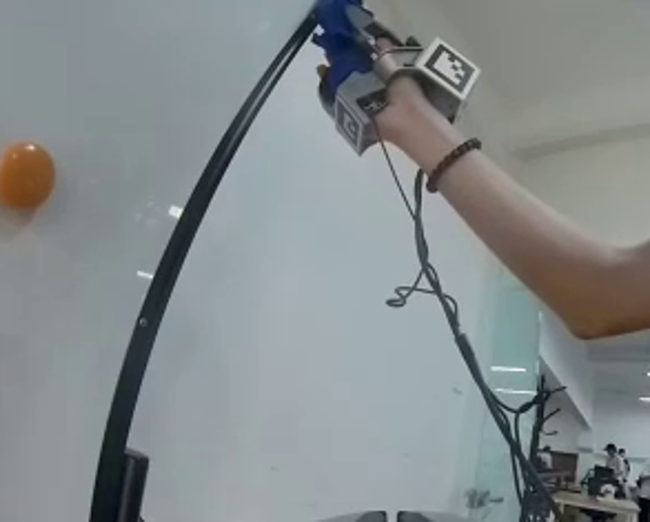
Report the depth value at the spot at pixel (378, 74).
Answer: 14.1 inches
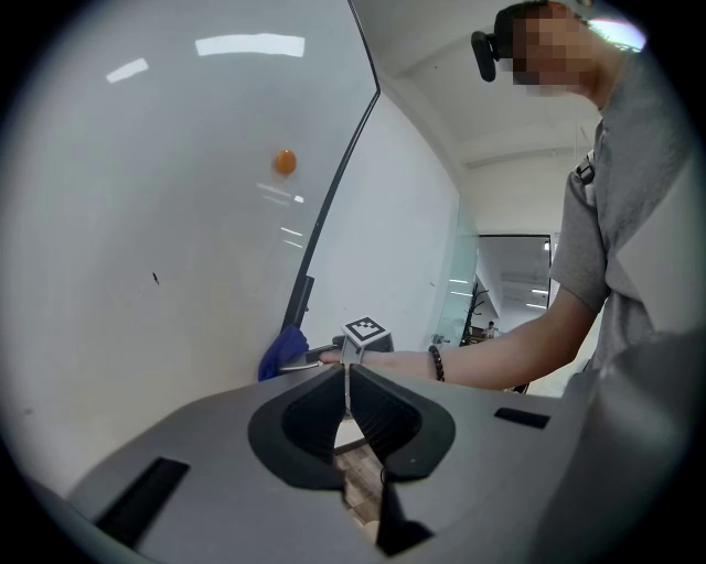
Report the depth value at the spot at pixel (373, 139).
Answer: 31.0 inches
